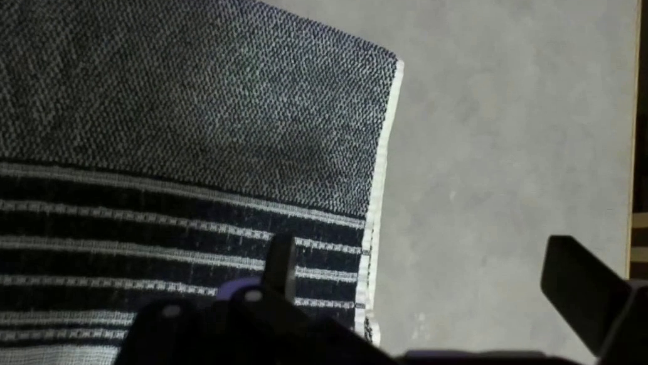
What is the distance between the point at (488, 172) and the point at (263, 22), measured point to point (m)? Number only.
=> 0.237
what depth is the point at (165, 103) at
Report lengths in m. Number only.
=> 0.296
I want to know how far the point at (488, 56) is from the point at (445, 71). Report lengths in m. Number only.
=> 0.058
How far does the camera sit from the point at (263, 22) (m)? Number only.
=> 0.335
Compute the depth of the point at (445, 71) in camera coordinates. Report lengths in m. Number only.
=> 0.409
From this vantage point, how far off is the point at (635, 35) (m)? Number only.
=> 0.540
Tell me the distance from the viewpoint to the point at (56, 70). Report lengths in m. Number only.
=> 0.270
Estimate the distance from the camera to the point at (488, 56). Report lengths in m. Number only.
=> 0.434
